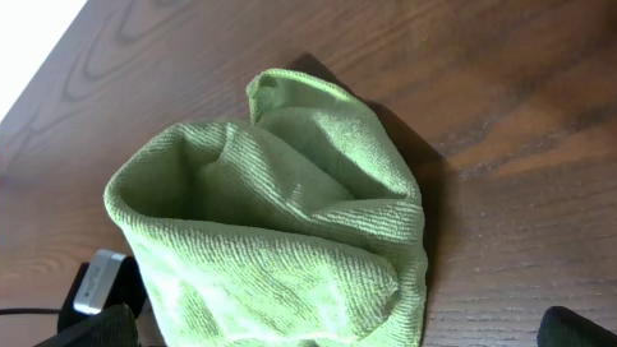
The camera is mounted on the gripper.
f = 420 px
Quick one: the point at (247, 56) or the point at (275, 232), which is farther out from the camera? Answer in a sentence.
The point at (247, 56) is the more distant one.
Quick one: depth of the point at (174, 309)? Answer in a sentence.
I'd estimate 0.231 meters.
the depth at the point at (539, 26)? Answer in a sentence.
It's about 0.159 meters away.
How do the point at (83, 111) and the point at (74, 310) compare, which is closer to the camera? Answer in a sentence.
The point at (74, 310) is closer.
